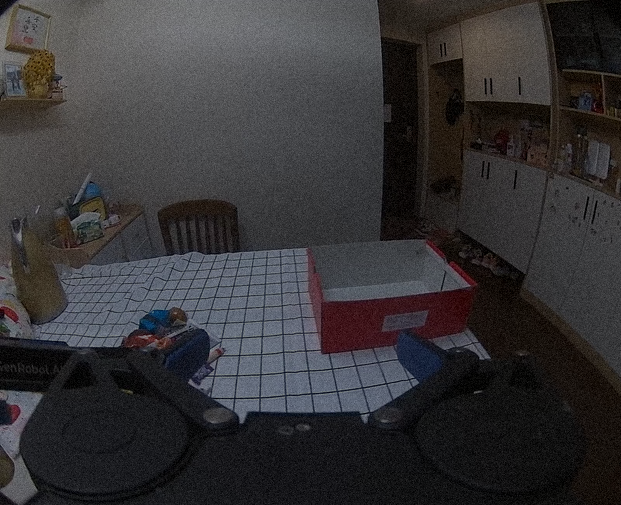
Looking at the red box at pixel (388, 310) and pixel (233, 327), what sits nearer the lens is the red box at pixel (388, 310).
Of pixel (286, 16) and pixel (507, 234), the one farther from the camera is pixel (507, 234).
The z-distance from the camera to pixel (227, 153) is 1285 mm.
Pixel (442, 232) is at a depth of 2715 mm.
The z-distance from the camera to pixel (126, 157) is 1186 mm.
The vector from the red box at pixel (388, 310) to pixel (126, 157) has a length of 1416 mm.
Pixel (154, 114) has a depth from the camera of 1128 mm.
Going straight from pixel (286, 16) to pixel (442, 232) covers 2426 mm.
